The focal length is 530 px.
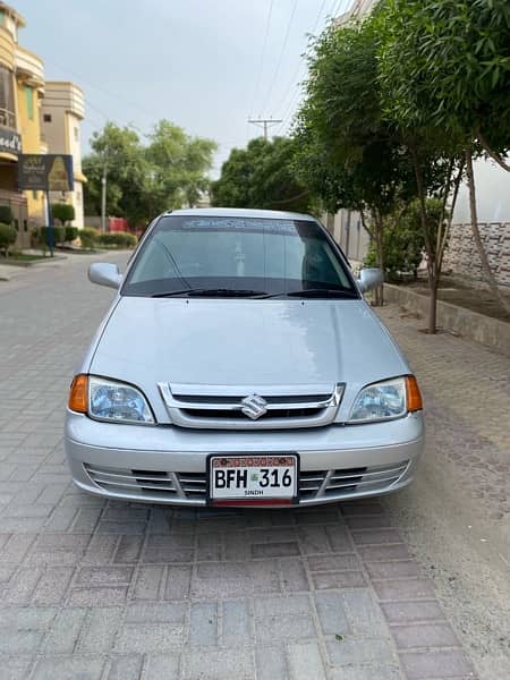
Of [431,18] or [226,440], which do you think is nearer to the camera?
[226,440]

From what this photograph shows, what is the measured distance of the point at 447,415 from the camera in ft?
14.7

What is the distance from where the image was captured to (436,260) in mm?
7969

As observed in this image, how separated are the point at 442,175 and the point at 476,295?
2.32 metres

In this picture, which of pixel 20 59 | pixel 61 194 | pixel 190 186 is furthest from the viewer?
pixel 190 186

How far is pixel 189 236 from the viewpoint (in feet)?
12.6

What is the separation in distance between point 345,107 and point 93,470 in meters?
5.43

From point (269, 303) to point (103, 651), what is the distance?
6.41 feet

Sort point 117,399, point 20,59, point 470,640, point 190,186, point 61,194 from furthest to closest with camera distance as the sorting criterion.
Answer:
point 190,186 → point 61,194 → point 20,59 → point 117,399 → point 470,640

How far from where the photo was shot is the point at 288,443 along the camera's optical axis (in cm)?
235

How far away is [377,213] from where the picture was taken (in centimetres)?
1012

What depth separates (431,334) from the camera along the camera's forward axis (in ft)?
25.2

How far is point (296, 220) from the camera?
13.7 ft

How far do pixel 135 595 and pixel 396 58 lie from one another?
4072mm

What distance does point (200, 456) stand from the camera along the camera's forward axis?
230 centimetres

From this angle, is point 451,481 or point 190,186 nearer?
point 451,481

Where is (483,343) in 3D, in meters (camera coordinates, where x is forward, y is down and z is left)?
(6.91, 0.05, -2.96)

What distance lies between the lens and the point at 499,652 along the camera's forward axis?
80.5 inches

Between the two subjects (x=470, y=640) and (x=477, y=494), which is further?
(x=477, y=494)

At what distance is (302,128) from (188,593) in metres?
9.24

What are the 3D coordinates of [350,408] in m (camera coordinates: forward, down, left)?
(2.48, 0.32, -0.45)

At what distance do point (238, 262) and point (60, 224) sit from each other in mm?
30809

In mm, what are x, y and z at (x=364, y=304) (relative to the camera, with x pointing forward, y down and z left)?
(3398, -228, -699)
